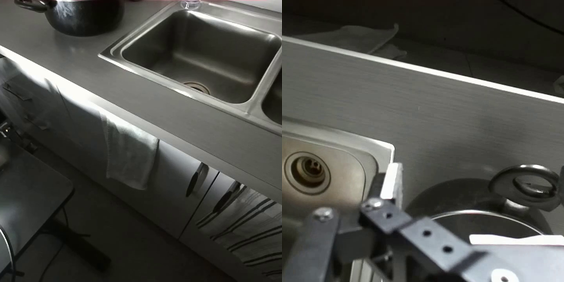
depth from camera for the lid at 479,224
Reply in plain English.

Measured from the camera, the lid at 479,224 is 34.0 cm away.

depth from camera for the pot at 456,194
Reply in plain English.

Measured from the camera, the pot at 456,194 is 39.7 cm away.

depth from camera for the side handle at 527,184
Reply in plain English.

Measured from the camera, the side handle at 527,184 is 33.1 cm away.

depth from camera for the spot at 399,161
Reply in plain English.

Measured from the camera, the spot at 399,161 is 45.3 cm away.

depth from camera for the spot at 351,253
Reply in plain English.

Measured from the camera, the spot at 351,253 is 11.2 cm away.

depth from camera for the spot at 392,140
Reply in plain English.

Measured from the camera, the spot at 392,140 is 44.0 cm away.

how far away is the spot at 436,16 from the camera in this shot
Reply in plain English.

The spot at 436,16 has a depth from the camera of 108.7 cm.

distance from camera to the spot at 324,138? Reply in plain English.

The image puts the spot at 324,138 at a depth of 43.5 cm.

